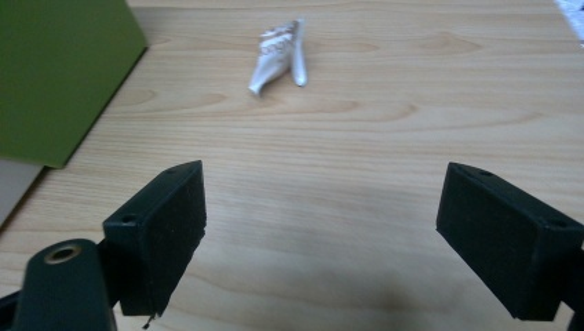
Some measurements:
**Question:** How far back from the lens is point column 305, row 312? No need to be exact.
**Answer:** 12cm

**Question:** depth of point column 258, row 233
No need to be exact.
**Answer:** 14cm

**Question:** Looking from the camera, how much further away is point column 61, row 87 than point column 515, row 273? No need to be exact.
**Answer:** 10cm

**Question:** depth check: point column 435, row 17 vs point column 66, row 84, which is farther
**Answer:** Point column 435, row 17

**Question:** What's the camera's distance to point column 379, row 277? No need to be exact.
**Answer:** 12cm

